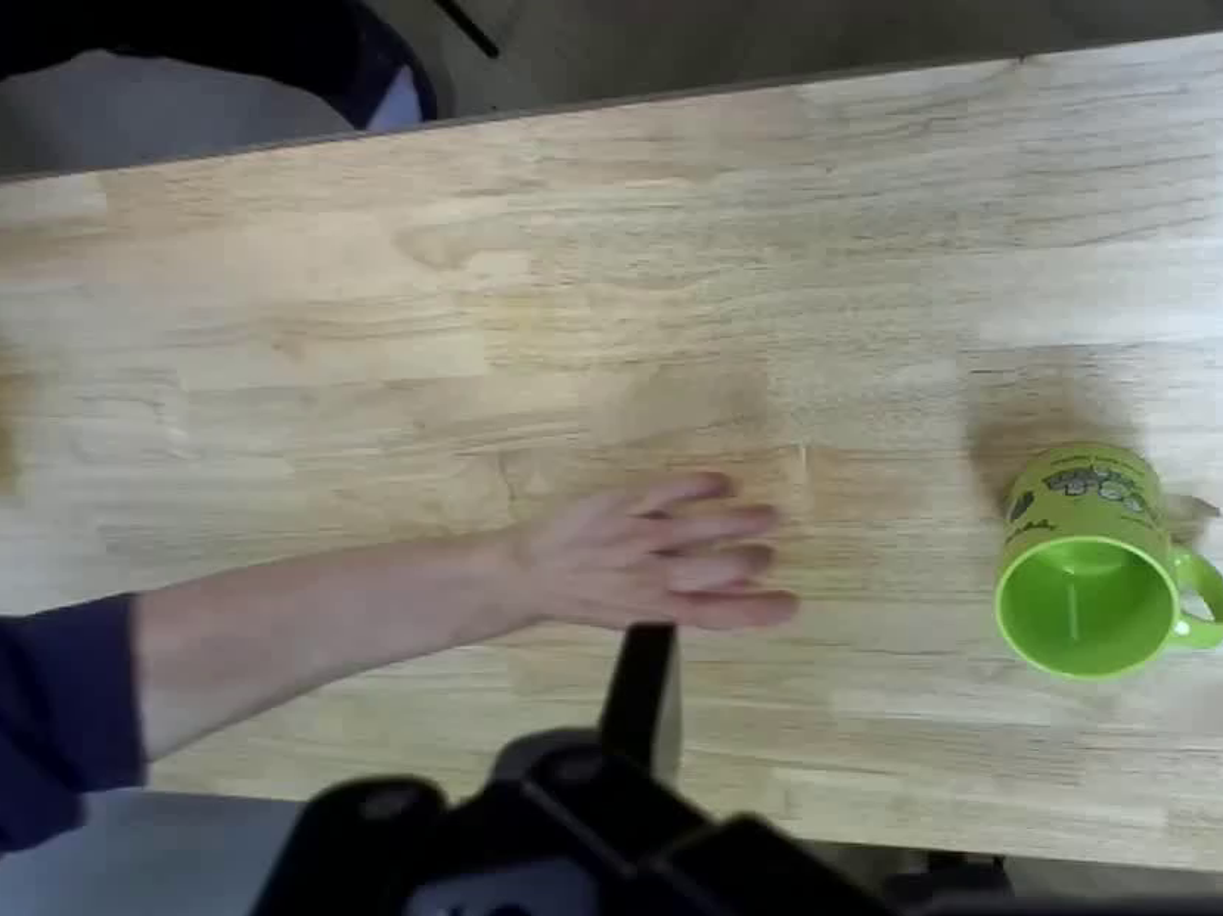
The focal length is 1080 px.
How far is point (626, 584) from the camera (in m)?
0.526
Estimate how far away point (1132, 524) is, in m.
0.508
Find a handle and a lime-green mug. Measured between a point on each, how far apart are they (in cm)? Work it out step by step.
Handle: at (1197, 632), depth ≈ 53.2 cm
Lime-green mug: at (1098, 573), depth ≈ 59.8 cm
Offset across the image ≈ 3.9 cm
Depth offset = 59.8 - 53.2 = 6.6 cm
Straight-line distance = √(offset across the image² + depth offset²) = √(3.9² + 6.6²) = 7.7 cm
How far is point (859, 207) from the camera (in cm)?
53.6
